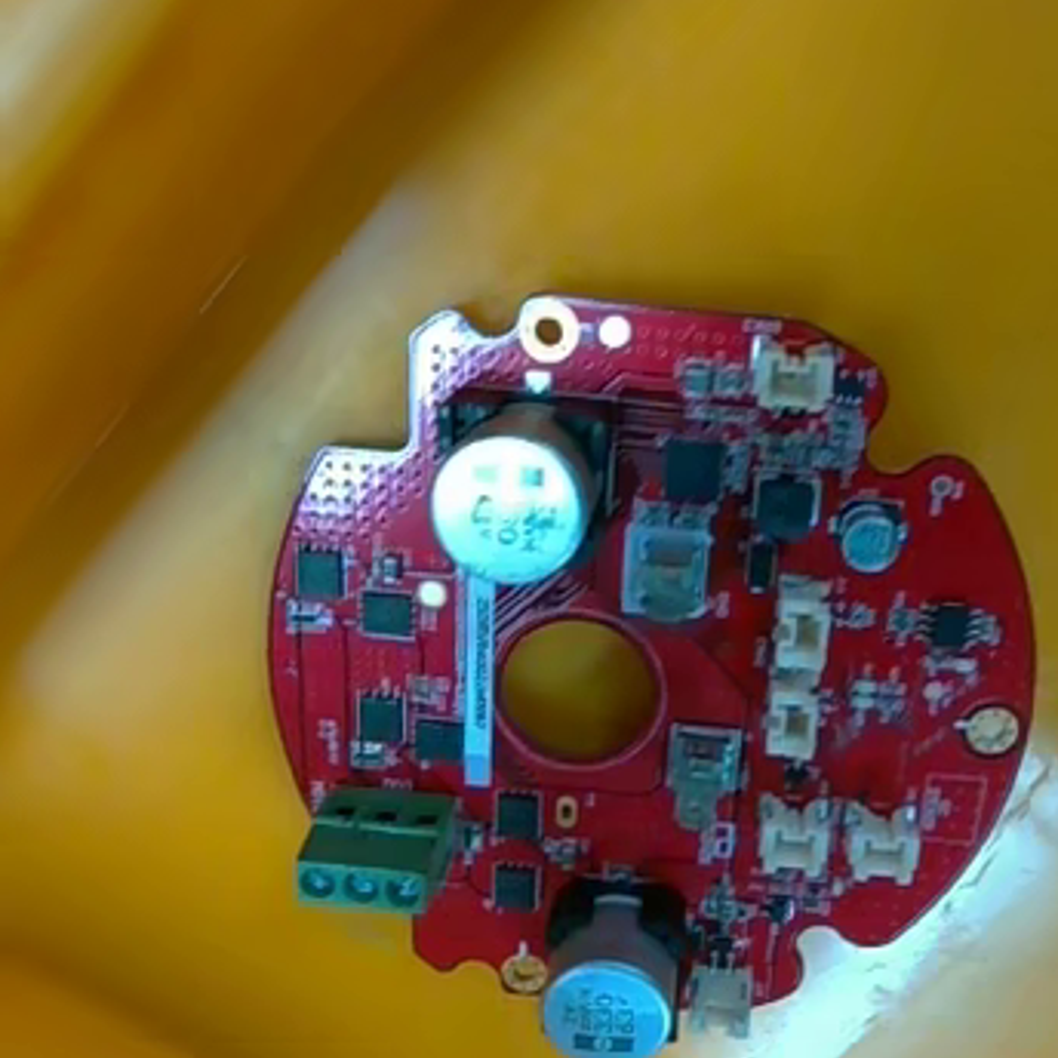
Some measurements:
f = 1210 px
Input: If I'm looking through this camera, how far away is the round red circuit board at [887, 653]? Roughly is fine.
Output: Roughly 140 millimetres
Input: Width across the round red circuit board at [887, 653], please. Roughly is fine.
Output: Roughly 92 millimetres
